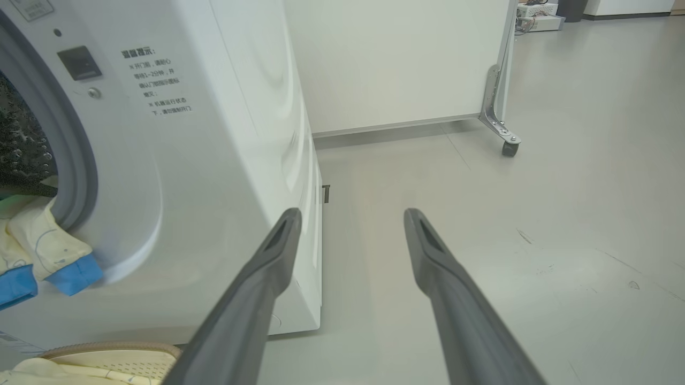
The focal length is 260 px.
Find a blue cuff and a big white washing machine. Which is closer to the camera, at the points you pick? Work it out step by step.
Blue cuff: at (72, 278), depth ~ 26.4 cm
Big white washing machine: at (155, 81), depth ~ 16.7 cm
Compare the depths: 16.7 < 26.4
Closer to the camera: big white washing machine
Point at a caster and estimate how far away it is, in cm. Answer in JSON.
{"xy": [510, 148], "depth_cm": 77.7}
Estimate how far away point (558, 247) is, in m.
0.529
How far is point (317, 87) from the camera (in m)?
0.782
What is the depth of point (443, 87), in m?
0.805
